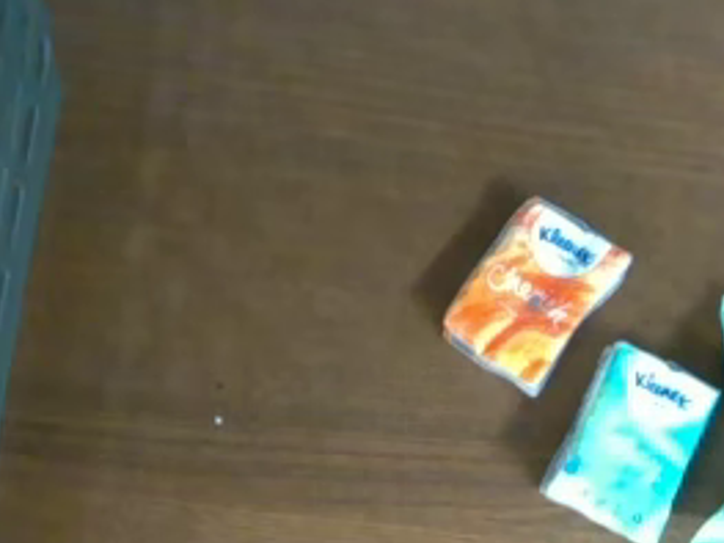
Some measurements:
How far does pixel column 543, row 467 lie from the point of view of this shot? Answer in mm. Looks like 393 mm.
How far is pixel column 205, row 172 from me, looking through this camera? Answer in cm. The depth is 44.3 cm.
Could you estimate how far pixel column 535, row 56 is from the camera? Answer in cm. Close to 44.8 cm.
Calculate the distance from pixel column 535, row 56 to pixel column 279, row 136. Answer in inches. Around 5.2 in.
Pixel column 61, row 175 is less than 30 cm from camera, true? No
